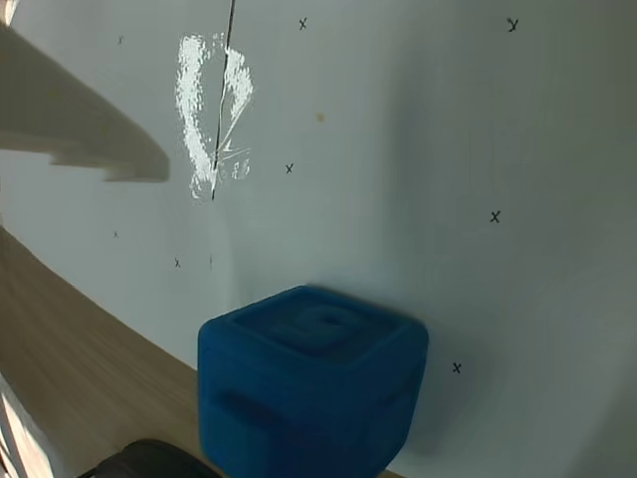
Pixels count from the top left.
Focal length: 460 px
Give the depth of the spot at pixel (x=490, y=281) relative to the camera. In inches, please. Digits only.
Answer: 5.6
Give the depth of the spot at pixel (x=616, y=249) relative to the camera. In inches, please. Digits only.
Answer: 4.6
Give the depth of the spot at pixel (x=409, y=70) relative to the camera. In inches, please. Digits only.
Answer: 5.8
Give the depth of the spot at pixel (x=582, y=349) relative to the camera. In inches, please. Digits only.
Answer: 4.9
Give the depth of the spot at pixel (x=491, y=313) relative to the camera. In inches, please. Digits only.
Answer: 5.6
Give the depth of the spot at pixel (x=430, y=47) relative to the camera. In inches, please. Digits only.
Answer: 5.6
